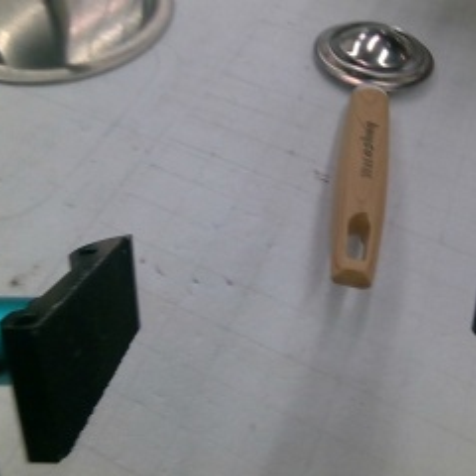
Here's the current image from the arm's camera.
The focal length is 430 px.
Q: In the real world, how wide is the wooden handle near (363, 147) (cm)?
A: 2.1 centimeters
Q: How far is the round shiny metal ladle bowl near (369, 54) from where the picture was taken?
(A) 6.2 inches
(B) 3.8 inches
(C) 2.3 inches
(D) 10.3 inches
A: (D)
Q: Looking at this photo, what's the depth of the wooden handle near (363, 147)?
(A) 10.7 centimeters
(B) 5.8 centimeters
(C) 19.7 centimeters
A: (C)
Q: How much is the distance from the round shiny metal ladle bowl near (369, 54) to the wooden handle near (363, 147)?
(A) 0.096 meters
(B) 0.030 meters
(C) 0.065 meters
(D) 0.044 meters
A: (A)
